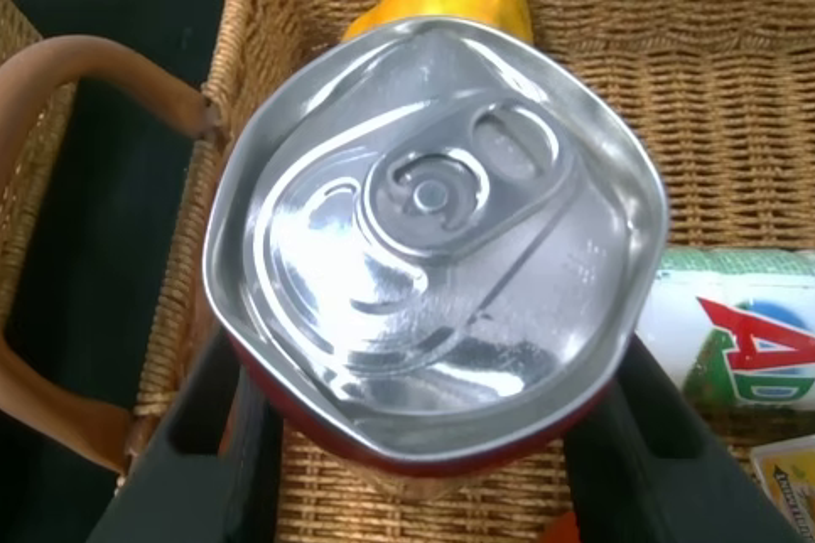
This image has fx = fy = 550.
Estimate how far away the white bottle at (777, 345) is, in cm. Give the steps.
Physical span: about 4.8 cm
Edge pixels: (777, 408), (779, 251)
Span in the image = sqrt((779 - 777)^2 + (408 - 251)^2) = 157 px
Distance from the camera = focal length * physical span / span in the image = 550 * 4.8 / 157 = 16.8 cm
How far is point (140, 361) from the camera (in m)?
0.232
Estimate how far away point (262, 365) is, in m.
0.083
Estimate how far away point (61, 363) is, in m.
0.235
